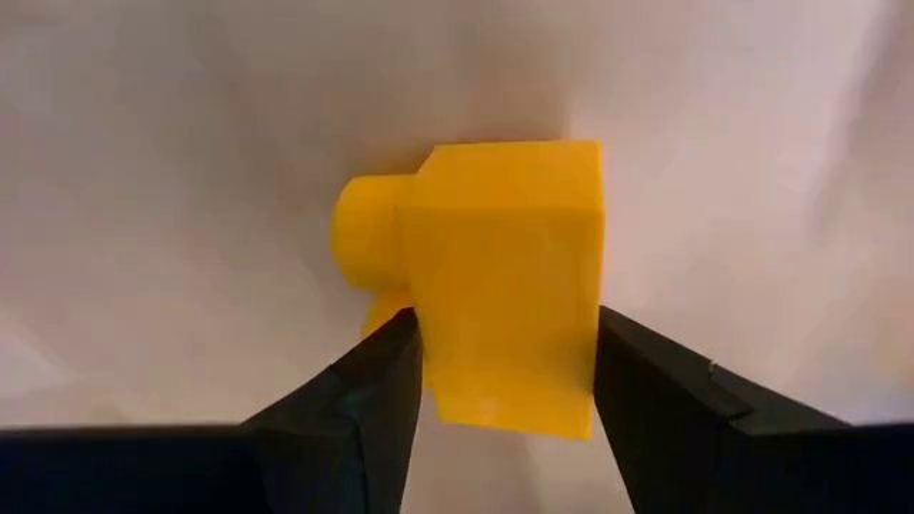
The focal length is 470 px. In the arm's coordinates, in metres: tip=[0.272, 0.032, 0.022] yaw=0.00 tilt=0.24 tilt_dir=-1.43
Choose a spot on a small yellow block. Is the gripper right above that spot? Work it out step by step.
Small yellow block: at (499, 279)
Where the gripper would land: (500, 336)
Error right in the picture ≈ -0.002 m
Error up in the picture ≈ 0.023 m
Picture right, in the arm's axes = (cos(yaw), sin(yaw)) = (cos(0.00), sin(0.00)) = (1.000, 0.000)
Picture up, in the arm's axes = (-sin(yaw), cos(yaw)) = (0.000, 1.000)
Move = error right × picture right + error up × picture up = -0.002 × (1.000, 0.000) + 0.023 × (0.000, 1.000) = (-0.002, 0.023) m
Target = tip + move = (0.272, 0.032) + (-0.002, 0.023) = (0.270, 0.055) m
Distance to move = √((-0.002)² + 0.023²) = 0.023 m
Lined up (within 0.02 m)? 0.023 ≥ 0.02, so no
